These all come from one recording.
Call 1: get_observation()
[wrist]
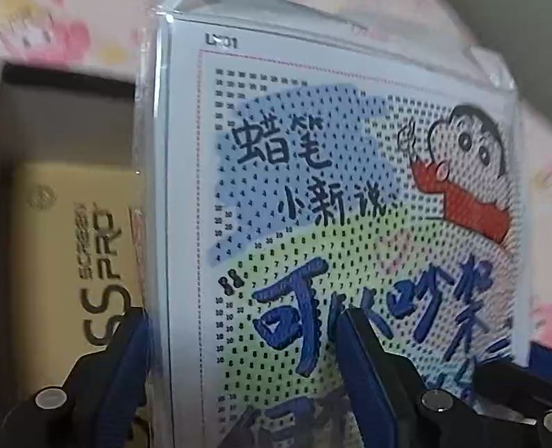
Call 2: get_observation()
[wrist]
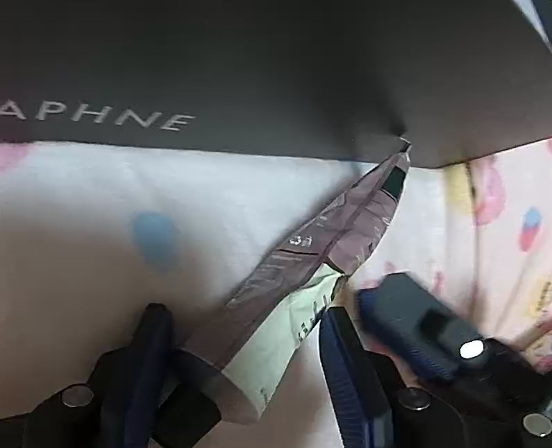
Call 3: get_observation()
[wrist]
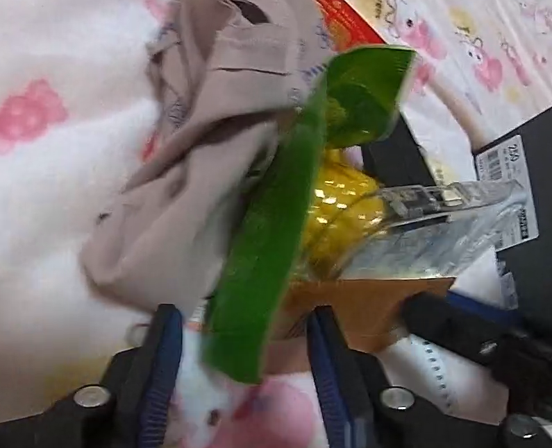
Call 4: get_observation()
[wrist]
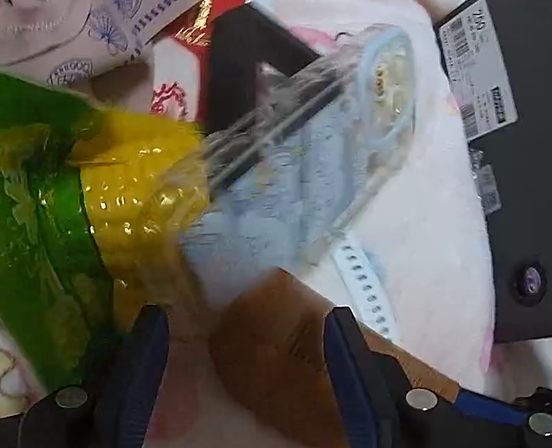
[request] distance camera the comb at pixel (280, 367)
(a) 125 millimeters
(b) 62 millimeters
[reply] a
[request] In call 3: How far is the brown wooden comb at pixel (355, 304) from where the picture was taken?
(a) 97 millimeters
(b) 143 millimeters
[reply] b
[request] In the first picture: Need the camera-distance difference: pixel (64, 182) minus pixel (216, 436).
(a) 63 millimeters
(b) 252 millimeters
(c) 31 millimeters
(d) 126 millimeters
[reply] d
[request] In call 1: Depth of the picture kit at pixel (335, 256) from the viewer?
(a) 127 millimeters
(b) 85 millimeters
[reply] a
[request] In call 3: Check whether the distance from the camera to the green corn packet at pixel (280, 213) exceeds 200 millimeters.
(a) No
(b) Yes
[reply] a
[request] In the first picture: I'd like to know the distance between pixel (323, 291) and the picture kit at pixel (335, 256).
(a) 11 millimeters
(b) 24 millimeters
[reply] a
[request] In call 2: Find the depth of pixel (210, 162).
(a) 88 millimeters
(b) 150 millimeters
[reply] b
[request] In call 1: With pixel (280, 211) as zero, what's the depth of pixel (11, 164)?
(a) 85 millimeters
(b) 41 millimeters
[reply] a
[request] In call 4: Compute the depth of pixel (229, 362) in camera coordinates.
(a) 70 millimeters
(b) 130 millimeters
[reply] b
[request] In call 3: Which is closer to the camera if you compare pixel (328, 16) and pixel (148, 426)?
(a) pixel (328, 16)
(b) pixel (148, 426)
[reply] b
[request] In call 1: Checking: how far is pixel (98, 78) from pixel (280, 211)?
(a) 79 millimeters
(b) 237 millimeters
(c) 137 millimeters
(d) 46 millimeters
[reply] c
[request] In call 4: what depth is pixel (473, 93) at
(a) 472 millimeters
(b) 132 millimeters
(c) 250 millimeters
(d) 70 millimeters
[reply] c
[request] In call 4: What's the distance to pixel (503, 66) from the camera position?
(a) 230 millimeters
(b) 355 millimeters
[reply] a
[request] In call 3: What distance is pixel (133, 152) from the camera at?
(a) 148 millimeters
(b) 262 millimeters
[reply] a
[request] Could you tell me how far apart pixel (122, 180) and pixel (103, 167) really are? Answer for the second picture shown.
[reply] 8 millimeters
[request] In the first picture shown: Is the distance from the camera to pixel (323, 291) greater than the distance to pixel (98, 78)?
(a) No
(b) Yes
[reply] a
